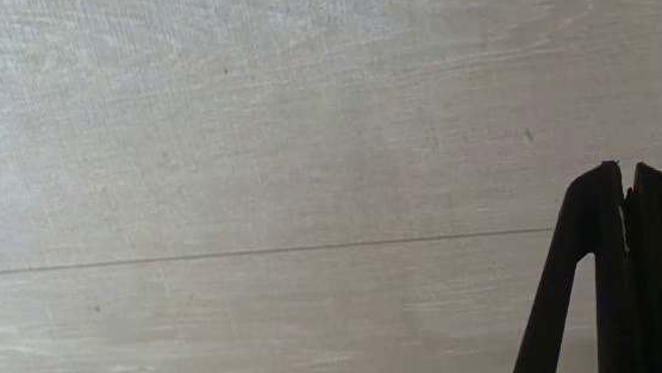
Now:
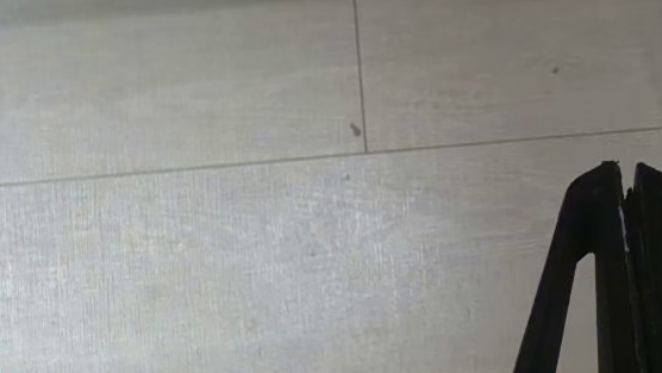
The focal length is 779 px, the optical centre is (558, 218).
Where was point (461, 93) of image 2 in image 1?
out of view
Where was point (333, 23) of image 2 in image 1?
out of view
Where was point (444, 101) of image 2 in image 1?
out of view
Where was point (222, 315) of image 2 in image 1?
[123, 149]
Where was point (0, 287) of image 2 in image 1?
out of view
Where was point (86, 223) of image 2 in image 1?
out of view
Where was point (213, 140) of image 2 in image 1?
out of view
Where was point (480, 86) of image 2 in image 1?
out of view
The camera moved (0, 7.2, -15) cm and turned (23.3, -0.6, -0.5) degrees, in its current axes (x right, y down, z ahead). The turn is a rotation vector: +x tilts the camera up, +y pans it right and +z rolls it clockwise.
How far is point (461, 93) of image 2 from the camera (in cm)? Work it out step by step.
In image 1: out of view, so can't triangulate
Depth by eye ≈ 60.7 cm
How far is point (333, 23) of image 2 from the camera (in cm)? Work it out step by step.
In image 1: out of view, so can't triangulate
Depth by eye ≈ 60.9 cm
